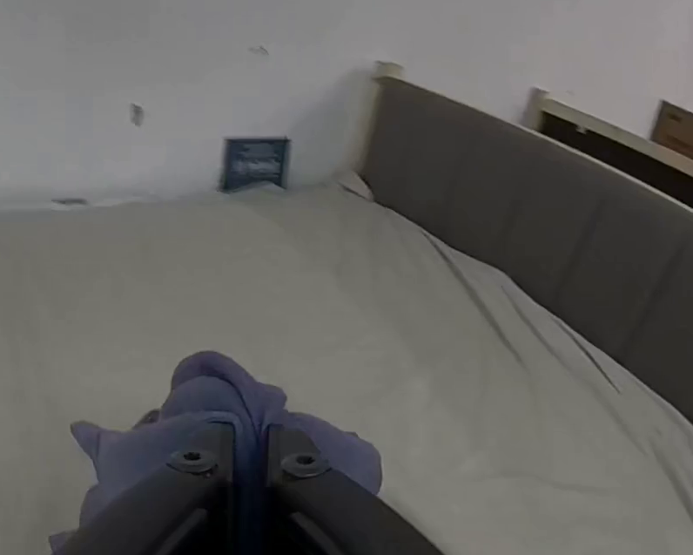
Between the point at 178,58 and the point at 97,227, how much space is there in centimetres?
40.6

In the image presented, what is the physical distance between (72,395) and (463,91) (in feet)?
4.659

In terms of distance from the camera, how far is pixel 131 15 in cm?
82.6

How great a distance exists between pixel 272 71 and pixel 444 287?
25.10 inches

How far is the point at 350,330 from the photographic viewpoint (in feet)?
2.473

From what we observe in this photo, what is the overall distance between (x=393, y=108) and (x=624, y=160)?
0.959m

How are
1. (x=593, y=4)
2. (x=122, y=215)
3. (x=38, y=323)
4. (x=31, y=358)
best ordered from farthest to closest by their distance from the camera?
(x=593, y=4) > (x=122, y=215) > (x=38, y=323) > (x=31, y=358)

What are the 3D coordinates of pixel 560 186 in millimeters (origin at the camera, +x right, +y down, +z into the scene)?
(383, -149, 828)

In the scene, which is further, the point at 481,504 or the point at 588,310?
the point at 588,310

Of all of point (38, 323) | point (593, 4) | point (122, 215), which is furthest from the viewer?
point (593, 4)

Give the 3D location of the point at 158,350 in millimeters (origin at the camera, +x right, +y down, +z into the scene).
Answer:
(-243, 101, 618)

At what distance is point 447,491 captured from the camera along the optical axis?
54.4 centimetres

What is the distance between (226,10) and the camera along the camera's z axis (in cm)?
93.8

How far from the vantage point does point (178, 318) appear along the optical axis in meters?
0.686

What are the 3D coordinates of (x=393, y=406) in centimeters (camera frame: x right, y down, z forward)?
(6.3, 16.8, 64.0)

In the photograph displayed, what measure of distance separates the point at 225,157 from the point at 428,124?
485mm

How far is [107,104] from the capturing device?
897mm

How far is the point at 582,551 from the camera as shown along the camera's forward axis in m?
0.501

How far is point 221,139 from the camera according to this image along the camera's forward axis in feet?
3.619

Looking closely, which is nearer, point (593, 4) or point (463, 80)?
point (463, 80)

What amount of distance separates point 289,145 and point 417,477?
911 mm

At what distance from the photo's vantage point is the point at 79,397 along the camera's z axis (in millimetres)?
511

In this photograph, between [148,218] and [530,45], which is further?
[530,45]
